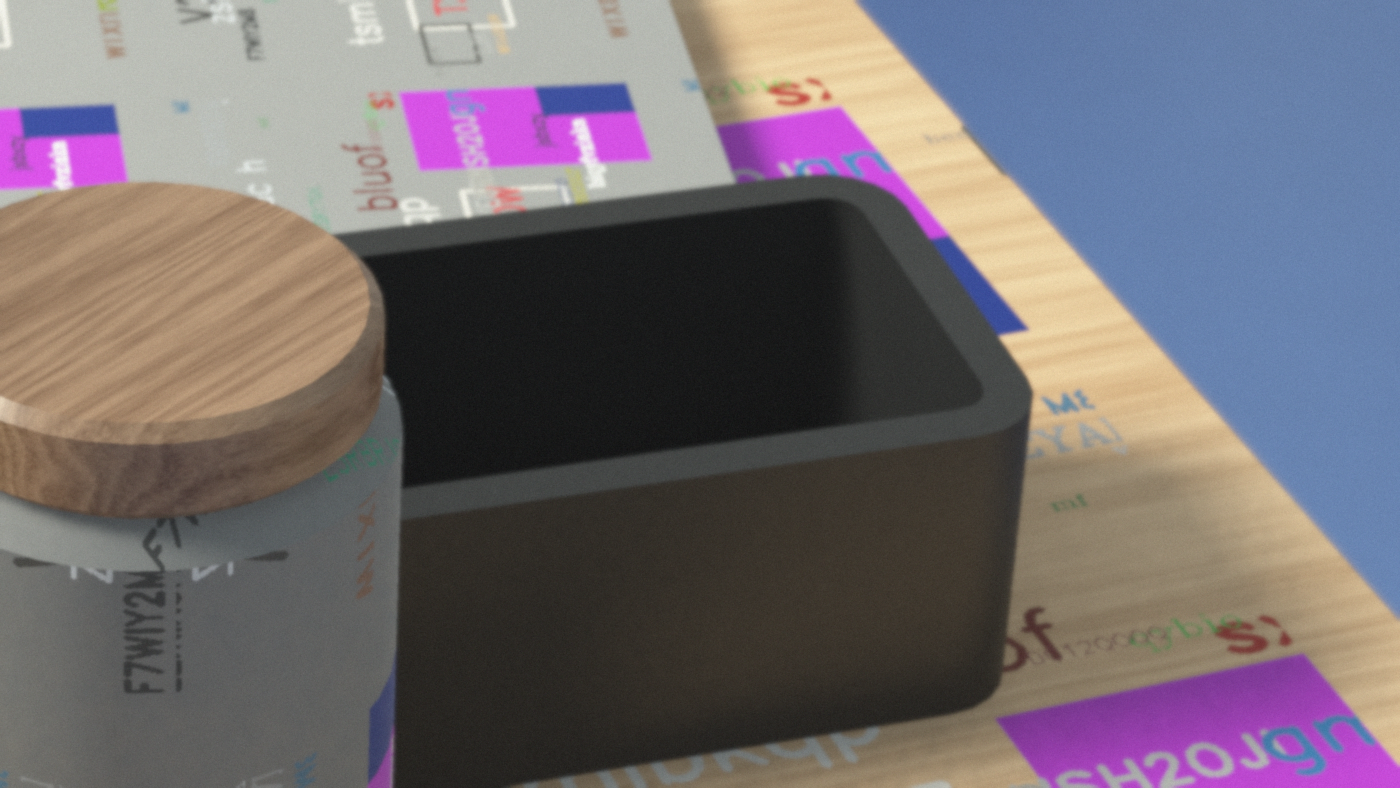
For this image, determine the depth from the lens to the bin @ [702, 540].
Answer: 78.5cm
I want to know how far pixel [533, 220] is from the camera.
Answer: 83.9cm
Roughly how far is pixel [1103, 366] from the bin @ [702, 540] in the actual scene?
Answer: 15.0cm
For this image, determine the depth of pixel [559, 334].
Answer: 84.8cm
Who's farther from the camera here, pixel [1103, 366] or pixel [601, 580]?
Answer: pixel [1103, 366]
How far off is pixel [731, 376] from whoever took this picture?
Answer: 86.5cm
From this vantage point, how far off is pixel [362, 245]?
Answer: 82.9cm
